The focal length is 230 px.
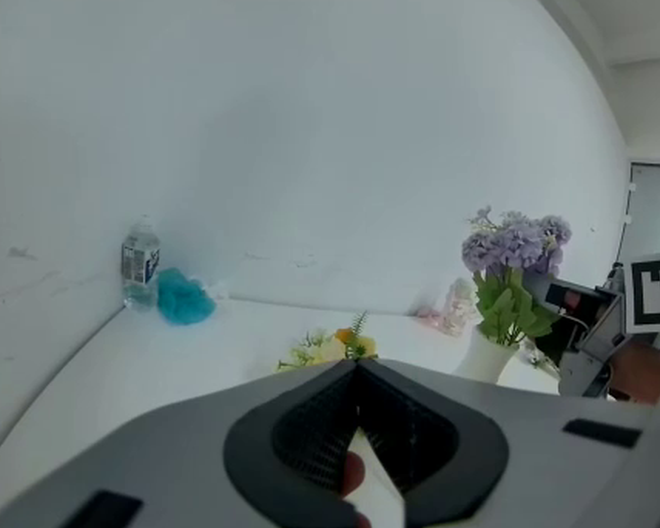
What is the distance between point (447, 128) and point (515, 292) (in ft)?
2.154

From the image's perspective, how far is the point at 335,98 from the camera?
52.7 centimetres

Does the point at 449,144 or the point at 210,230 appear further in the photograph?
the point at 449,144

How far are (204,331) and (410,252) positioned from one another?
606 mm

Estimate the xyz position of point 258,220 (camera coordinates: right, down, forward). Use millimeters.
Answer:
(-185, -111, 582)

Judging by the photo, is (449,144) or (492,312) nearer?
(492,312)

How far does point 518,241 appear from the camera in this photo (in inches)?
7.24

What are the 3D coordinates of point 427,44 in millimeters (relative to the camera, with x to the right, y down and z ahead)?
(302, -701, 515)

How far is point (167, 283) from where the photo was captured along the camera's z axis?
475 millimetres

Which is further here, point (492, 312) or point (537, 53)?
point (537, 53)

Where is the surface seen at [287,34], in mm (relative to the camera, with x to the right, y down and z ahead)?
(-127, -596, 445)

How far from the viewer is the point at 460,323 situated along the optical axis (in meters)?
0.659

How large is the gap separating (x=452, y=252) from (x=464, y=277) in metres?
0.132

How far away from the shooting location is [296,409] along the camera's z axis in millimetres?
71

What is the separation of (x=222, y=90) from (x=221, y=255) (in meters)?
0.420

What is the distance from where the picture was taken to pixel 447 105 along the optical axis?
59.4 centimetres

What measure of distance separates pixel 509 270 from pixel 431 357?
420 millimetres

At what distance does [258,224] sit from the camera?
58.6 centimetres

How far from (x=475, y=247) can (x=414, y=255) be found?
1.737 feet

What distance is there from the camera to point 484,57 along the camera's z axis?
56.0 centimetres

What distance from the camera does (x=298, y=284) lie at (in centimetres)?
65.9

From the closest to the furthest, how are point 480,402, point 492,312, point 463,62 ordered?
point 480,402
point 492,312
point 463,62

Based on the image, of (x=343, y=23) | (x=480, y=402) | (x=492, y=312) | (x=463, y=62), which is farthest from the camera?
(x=463, y=62)
